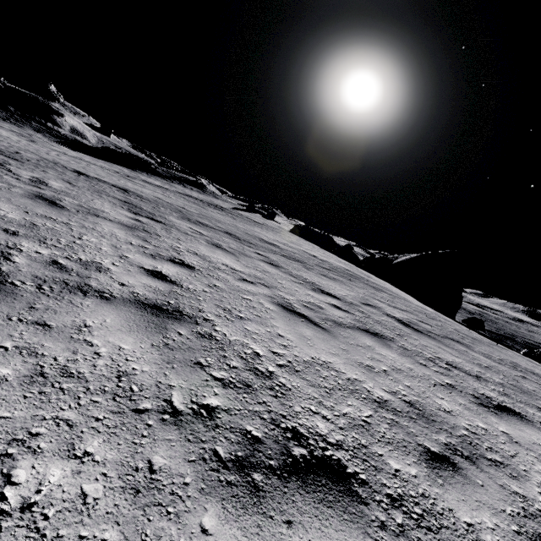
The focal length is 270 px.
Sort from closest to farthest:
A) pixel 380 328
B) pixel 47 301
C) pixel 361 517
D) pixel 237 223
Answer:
pixel 361 517 → pixel 47 301 → pixel 380 328 → pixel 237 223

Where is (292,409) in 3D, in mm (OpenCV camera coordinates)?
(184, 1186, 2307)

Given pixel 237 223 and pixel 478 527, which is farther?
pixel 237 223

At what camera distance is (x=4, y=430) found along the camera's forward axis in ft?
4.40

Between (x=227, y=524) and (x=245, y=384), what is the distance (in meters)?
1.10

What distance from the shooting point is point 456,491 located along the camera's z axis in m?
2.12

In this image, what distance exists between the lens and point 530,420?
4074mm

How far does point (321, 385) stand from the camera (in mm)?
2848

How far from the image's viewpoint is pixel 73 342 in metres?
2.09

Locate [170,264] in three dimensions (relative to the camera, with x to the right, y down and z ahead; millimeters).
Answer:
(-1794, -114, 4844)

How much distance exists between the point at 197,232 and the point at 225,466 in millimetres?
8266

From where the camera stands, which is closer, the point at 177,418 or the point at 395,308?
the point at 177,418

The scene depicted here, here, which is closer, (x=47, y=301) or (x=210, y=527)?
(x=210, y=527)

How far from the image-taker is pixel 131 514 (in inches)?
47.7

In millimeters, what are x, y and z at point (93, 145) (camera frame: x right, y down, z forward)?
(-30934, -21779, 47250)

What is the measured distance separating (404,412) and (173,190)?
2795 cm

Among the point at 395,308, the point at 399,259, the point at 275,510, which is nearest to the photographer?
the point at 275,510

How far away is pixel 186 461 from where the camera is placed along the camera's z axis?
60.4 inches

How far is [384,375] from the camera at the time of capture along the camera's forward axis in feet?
12.2

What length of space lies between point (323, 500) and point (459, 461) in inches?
67.3

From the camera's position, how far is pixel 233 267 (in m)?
6.41

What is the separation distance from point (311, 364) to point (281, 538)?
76.0 inches

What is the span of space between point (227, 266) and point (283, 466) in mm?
4842
